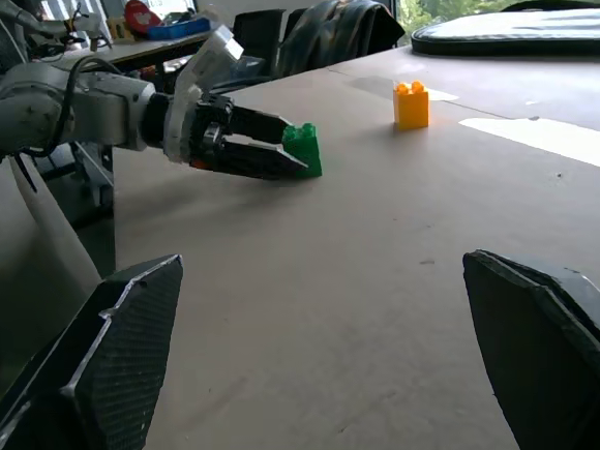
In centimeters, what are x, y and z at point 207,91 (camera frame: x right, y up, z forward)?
(-7.9, 11.4, 34.6)

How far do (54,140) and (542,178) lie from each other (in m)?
0.392

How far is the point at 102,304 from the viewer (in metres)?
0.071

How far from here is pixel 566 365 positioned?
6.4cm

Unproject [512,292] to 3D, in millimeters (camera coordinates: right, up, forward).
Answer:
(40, -13, 79)

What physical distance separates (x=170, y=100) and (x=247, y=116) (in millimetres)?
70

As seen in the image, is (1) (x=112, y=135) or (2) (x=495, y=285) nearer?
(2) (x=495, y=285)

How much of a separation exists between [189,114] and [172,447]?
10.00 inches

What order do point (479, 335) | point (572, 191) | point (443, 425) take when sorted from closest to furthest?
point (479, 335) → point (443, 425) → point (572, 191)

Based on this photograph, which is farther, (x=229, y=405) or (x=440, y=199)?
(x=440, y=199)

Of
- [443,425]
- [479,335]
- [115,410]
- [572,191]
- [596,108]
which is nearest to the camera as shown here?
[115,410]

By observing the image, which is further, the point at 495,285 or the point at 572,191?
the point at 572,191

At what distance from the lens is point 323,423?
0.574 feet

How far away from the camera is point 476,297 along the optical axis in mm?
95

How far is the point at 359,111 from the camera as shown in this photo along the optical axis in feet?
1.640

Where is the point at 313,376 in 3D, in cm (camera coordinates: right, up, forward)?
(0.6, -7.2, 19.5)

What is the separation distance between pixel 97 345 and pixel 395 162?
1.100 feet

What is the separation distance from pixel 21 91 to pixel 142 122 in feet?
0.309

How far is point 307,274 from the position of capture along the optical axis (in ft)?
0.849

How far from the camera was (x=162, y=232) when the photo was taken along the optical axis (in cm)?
33.6

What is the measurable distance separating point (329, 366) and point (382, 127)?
30.8 centimetres

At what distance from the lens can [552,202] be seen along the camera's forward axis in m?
0.279

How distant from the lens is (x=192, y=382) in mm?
204
